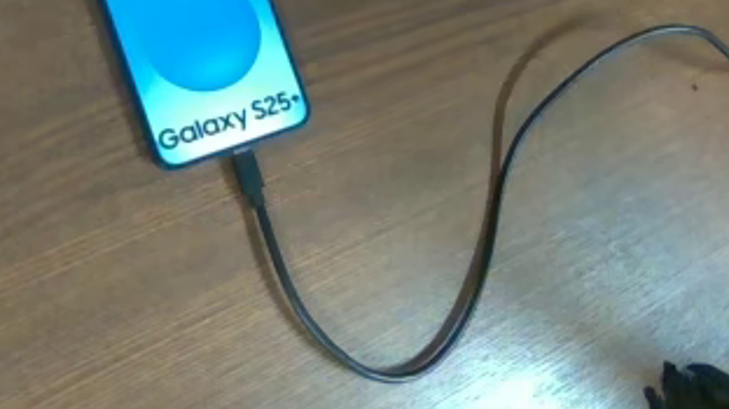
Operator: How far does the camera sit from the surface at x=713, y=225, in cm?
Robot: around 47.1cm
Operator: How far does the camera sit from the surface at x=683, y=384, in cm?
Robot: around 9.5cm
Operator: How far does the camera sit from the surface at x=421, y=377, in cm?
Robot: around 37.7cm
